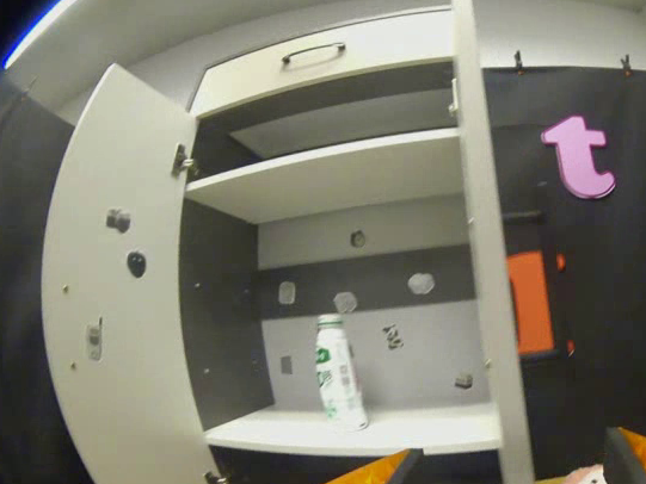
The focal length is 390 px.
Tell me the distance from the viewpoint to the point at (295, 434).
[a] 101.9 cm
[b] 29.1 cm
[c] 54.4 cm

[c]

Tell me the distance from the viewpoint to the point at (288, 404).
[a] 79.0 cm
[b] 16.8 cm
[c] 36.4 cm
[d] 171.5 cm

[a]

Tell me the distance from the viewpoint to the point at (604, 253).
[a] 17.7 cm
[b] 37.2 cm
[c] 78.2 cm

[c]

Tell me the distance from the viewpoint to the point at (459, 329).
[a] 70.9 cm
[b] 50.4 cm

[a]

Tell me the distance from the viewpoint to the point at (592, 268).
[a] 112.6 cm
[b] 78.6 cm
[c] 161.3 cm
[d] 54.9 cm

[b]

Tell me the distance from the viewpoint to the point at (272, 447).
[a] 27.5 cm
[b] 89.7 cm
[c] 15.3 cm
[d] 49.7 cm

[d]

